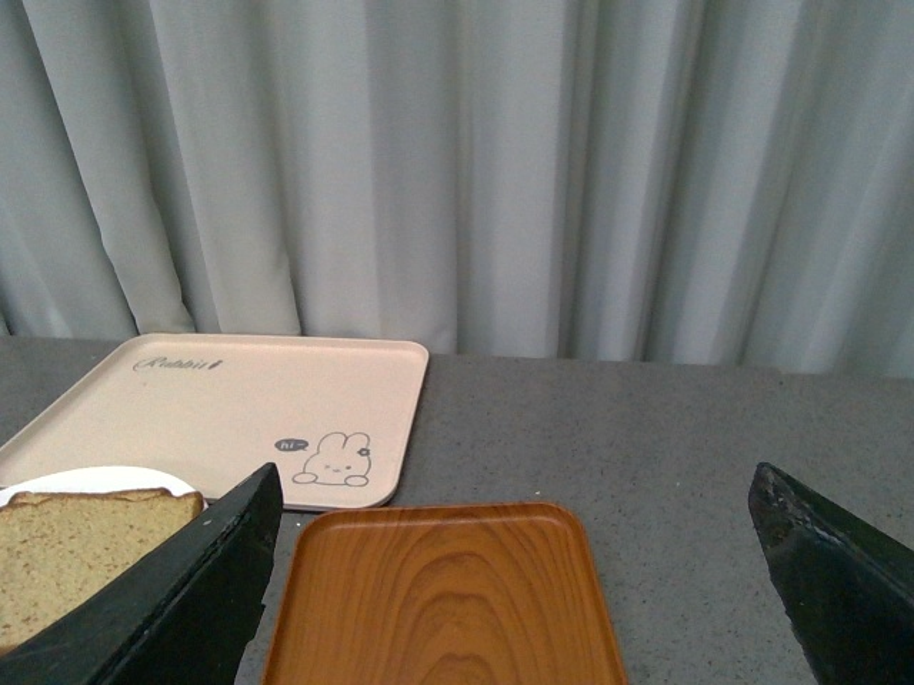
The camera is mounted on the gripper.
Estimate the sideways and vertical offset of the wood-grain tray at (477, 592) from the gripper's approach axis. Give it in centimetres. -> right 0.5 centimetres, down 27.9 centimetres
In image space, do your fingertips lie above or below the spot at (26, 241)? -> below
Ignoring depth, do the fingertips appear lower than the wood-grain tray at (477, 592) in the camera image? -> no
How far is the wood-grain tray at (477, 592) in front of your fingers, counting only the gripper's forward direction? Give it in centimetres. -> 18.4 centimetres
